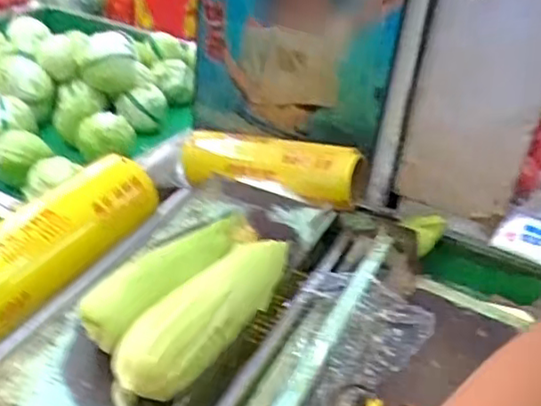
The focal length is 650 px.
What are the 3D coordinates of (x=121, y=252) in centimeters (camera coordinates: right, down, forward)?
(-17.5, 5.8, 75.5)

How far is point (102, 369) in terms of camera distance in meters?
0.56

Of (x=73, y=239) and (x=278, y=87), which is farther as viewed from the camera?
(x=278, y=87)

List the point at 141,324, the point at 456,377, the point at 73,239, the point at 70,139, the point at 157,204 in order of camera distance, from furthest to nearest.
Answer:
1. the point at 70,139
2. the point at 157,204
3. the point at 73,239
4. the point at 456,377
5. the point at 141,324

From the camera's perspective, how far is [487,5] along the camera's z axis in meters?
1.04

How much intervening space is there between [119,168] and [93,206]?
0.06 meters

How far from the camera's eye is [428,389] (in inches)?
25.11

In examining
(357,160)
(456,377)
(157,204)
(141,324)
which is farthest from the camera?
(357,160)

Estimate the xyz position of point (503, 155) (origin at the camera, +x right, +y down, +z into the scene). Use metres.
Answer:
(0.417, -0.085, 1.177)

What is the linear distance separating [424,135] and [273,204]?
1.241 ft

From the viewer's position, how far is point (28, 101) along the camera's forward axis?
1422 millimetres

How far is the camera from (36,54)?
1.52 m

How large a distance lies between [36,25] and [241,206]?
3.816ft

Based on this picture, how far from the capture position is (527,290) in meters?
1.12

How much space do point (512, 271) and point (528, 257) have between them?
0.03 m

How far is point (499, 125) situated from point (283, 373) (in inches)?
27.11

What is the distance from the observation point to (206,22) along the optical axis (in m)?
1.14

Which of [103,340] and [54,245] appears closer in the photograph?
[103,340]

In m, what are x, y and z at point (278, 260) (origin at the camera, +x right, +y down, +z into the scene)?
(0.008, 0.062, 0.693)

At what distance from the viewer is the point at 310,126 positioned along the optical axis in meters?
1.19

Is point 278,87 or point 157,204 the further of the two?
point 278,87

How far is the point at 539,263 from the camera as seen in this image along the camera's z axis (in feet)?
3.64

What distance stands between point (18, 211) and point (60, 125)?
329 mm
